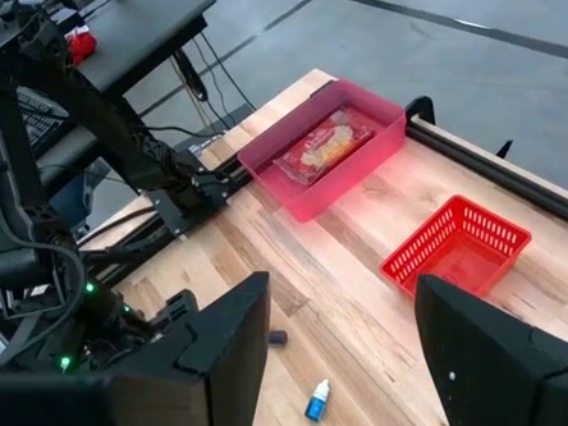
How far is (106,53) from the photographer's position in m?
1.113

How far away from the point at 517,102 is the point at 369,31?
122.2 centimetres

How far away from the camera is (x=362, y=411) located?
0.478m

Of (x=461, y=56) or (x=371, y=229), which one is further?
(x=461, y=56)

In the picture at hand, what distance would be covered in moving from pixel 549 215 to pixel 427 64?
196.4 centimetres

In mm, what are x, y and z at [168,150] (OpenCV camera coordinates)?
(-193, -105, 707)

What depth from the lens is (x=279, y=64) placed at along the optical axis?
287.0 cm

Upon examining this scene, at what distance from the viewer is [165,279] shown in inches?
28.67

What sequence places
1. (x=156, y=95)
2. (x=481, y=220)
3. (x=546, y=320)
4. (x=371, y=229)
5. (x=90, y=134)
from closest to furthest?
(x=546, y=320)
(x=481, y=220)
(x=371, y=229)
(x=90, y=134)
(x=156, y=95)

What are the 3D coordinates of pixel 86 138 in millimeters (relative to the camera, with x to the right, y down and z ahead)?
(-475, -178, 1025)

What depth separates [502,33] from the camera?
7.217 feet

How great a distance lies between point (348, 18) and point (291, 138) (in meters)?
2.499

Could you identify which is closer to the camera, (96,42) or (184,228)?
(184,228)

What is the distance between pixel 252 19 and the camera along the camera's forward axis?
3.498m

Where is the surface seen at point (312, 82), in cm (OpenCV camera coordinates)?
(6.6, -29.4, 94.0)

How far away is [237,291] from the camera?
93 millimetres

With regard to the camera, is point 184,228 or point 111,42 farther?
point 111,42

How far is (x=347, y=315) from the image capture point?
0.561 meters

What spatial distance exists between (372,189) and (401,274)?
184 millimetres

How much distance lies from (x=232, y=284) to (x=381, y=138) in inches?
13.39

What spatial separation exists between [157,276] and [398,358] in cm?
43.7

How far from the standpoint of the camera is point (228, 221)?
2.500 ft

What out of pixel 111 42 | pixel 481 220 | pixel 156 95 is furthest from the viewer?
pixel 156 95
